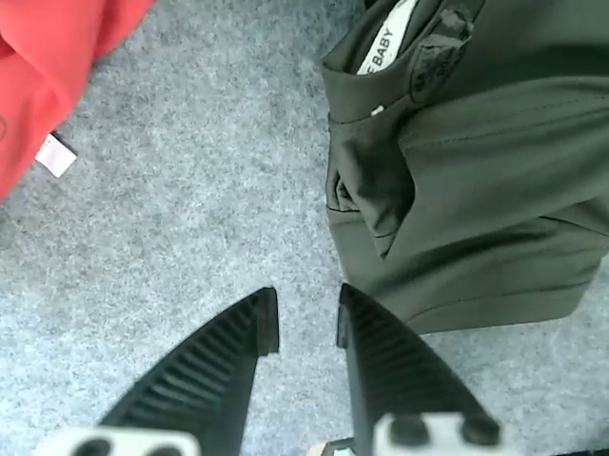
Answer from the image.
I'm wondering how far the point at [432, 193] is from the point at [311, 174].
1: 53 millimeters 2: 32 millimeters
1
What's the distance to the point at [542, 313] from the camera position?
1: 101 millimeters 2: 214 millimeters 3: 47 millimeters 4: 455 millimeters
2
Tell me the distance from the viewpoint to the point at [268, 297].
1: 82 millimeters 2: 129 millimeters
2
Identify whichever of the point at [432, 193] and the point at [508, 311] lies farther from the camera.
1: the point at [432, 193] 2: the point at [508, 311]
2
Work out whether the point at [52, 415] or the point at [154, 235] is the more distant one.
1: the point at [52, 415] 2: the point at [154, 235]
1
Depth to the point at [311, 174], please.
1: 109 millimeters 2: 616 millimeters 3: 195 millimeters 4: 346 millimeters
3
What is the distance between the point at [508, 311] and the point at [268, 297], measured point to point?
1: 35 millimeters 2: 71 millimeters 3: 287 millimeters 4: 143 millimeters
4
